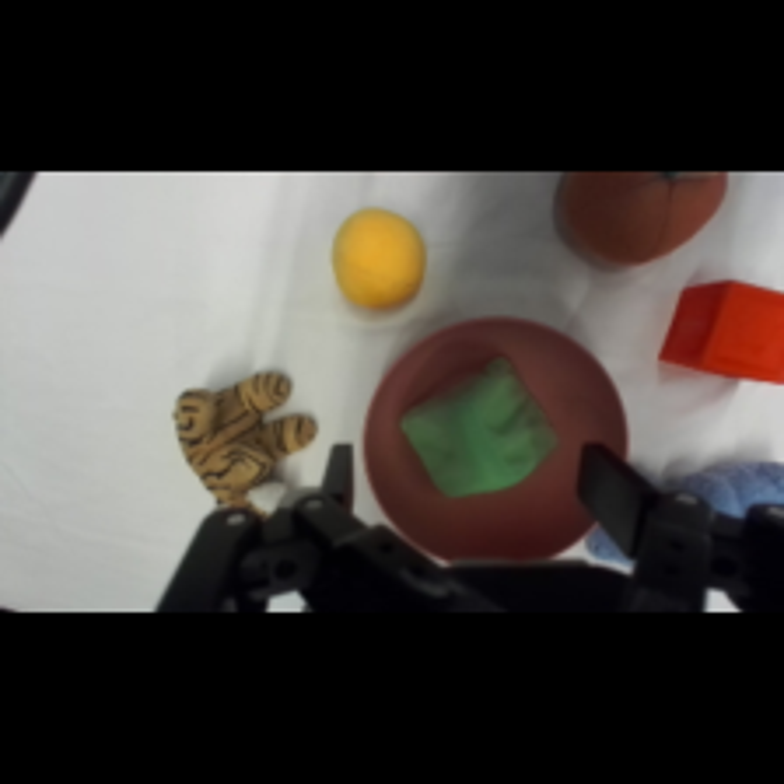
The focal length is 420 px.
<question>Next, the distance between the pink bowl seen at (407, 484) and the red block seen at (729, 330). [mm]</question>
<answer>Roughly 244 millimeters in a straight line.</answer>
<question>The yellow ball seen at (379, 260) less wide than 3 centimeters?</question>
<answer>no</answer>
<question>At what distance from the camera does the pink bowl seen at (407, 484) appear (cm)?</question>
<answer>Depth: 32.6 centimeters.</answer>
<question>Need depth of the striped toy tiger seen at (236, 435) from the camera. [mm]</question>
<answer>Roughly 323 millimeters from the viewpoint.</answer>
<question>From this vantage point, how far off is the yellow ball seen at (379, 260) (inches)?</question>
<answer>Maybe 10.7 inches.</answer>
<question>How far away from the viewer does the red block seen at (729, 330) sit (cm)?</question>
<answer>The camera is 28.0 centimeters from the red block seen at (729, 330).</answer>
